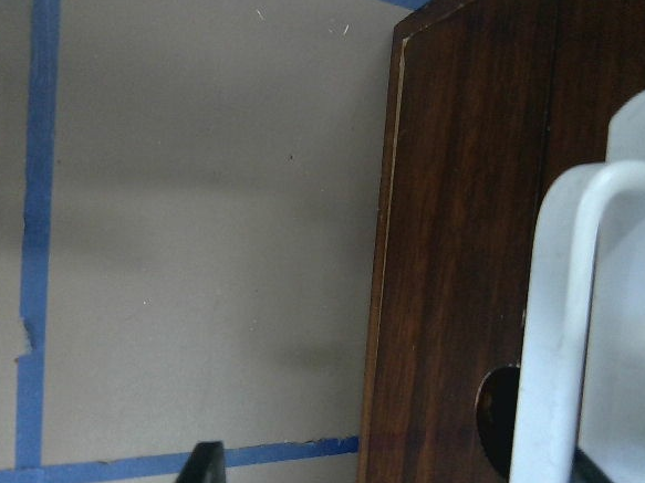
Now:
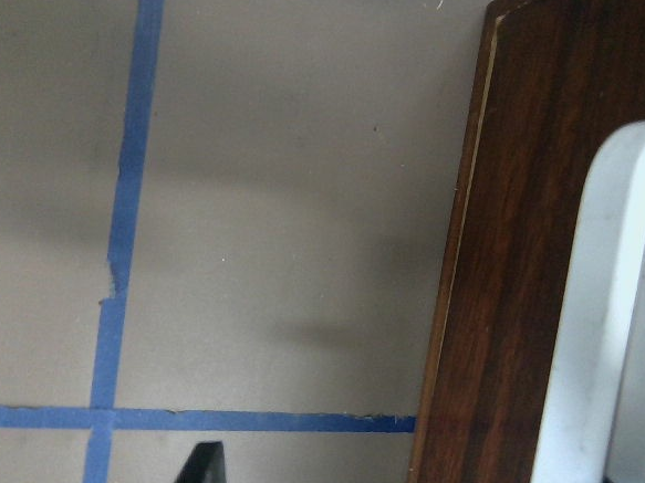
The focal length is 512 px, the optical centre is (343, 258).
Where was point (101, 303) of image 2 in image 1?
[17, 360]
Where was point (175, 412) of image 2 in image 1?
[108, 462]
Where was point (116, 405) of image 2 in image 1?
[44, 462]
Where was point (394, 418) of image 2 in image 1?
[337, 440]
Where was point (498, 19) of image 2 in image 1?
[404, 41]
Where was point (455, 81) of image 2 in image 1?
[367, 103]
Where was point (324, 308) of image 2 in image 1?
[255, 340]
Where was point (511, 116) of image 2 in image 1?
[420, 137]
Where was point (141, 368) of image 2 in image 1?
[66, 422]
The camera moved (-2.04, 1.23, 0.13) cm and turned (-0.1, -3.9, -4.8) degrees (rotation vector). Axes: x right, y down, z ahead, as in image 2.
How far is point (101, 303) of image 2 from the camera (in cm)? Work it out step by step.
Match in image 1: (17, 360)
Lens distortion: small
With the camera's turn undone = (17, 360) rotated by (0.1, 3.9, 4.8) degrees = (57, 330)
Shift in x = 57 - 101 = -44 px
Pixels from centre = 57 - 343 = -286 px
Depth = (focal length * move right - pixels from centre * move ahead) / shift = (512 * (-2.04) - (-286) * 0.13) / (-44) = (-1044.48 - (-37.18)) / (-44) = -1007.3 / (-44) = 22.9 cm
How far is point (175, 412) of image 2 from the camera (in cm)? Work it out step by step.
Match in image 1: (108, 462)
Lens distortion: small
With the camera's turn undone = (108, 462) rotated by (0.1, 3.9, 4.8) degrees = (134, 437)
Shift in x = 134 - 175 = -41 px
Pixels from centre = 134 - 343 = -209 px
Depth = (focal length * move right - pixels from centre * move ahead) / shift = (512 * (-2.04) - (-209) * 0.13) / (-41) = (-1044.48 - (-27.17)) / (-41) = -1017.31 / (-41) = 24.8 cm
